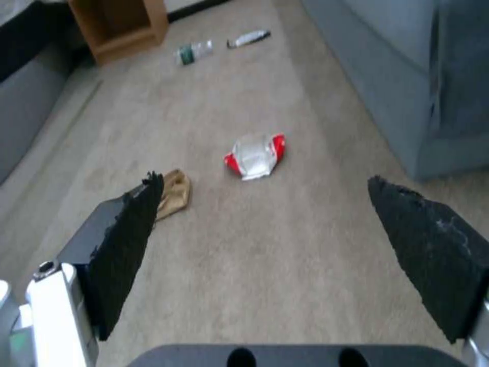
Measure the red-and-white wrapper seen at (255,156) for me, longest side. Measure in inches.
6.0 inches end to end.
